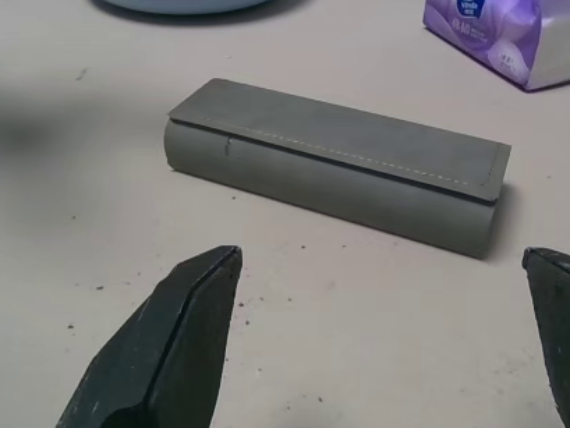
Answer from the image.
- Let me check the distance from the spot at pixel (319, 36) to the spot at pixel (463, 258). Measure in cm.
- I get 23.0 centimeters.
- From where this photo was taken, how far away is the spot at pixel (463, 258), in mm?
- Looks like 216 millimeters.
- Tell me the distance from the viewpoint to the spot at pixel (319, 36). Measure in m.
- 0.389 meters or so.
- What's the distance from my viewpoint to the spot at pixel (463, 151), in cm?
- The spot at pixel (463, 151) sits about 22.9 centimeters away.
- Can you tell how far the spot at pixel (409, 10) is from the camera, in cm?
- About 43.7 centimeters from the camera.
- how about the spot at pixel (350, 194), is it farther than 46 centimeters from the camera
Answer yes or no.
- no
